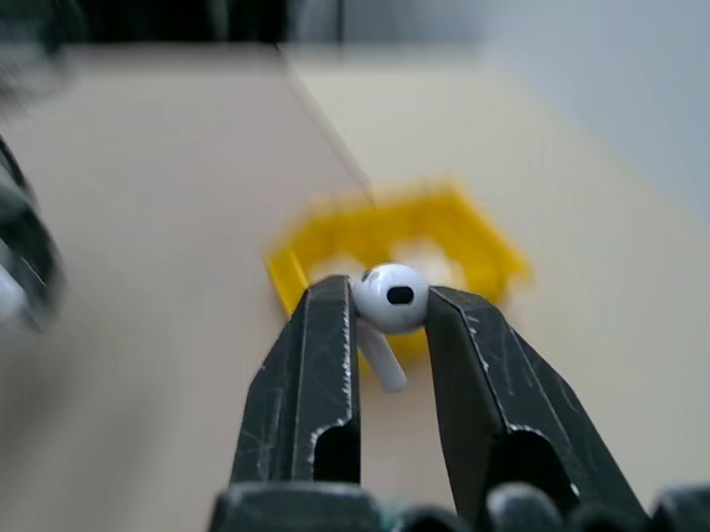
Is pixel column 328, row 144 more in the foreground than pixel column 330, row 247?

no

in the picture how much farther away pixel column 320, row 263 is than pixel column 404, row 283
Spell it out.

two hundred seventy-seven millimetres

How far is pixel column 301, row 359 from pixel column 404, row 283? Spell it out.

thirty-six millimetres

